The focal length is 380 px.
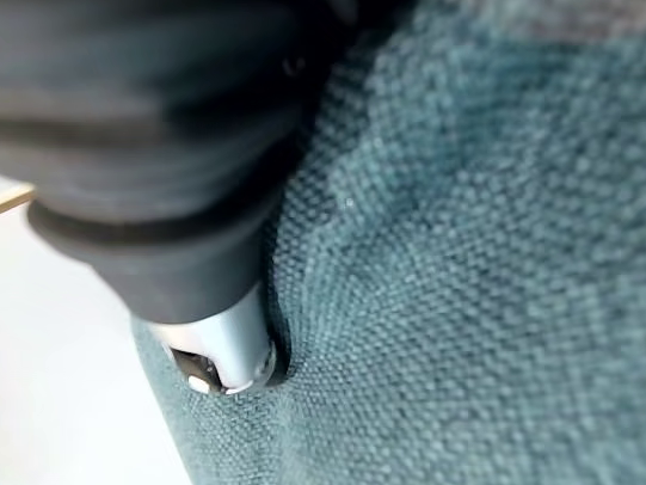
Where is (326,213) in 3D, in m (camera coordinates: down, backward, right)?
(-0.005, -0.070, 0.001)

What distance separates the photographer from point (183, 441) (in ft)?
0.394

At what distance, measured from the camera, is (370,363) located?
77 millimetres

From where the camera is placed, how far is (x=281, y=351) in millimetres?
88

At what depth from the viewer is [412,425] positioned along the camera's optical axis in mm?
74

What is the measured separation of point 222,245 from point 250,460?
75mm

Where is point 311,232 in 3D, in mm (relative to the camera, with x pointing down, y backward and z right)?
(-2, -73, -2)

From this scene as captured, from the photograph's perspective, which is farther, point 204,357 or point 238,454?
point 238,454

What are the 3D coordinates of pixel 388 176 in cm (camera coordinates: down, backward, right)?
(-1.1, -6.4, 1.1)

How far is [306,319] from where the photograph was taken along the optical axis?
81 mm

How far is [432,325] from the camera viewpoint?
6.9 centimetres

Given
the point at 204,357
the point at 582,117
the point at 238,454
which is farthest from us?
the point at 238,454

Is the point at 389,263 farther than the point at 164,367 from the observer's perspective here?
No

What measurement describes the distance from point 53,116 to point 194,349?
5.0 cm

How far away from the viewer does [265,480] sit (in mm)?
102

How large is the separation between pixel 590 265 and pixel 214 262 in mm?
58

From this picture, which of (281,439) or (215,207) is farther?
(281,439)

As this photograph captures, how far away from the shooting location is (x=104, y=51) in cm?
4.4

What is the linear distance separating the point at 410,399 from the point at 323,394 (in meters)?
0.020

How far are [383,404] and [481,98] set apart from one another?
0.058 m

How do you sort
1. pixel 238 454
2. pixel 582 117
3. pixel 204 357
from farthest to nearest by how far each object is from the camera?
pixel 238 454
pixel 204 357
pixel 582 117

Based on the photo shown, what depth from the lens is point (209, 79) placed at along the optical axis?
5.1 centimetres

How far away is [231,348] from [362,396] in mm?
30
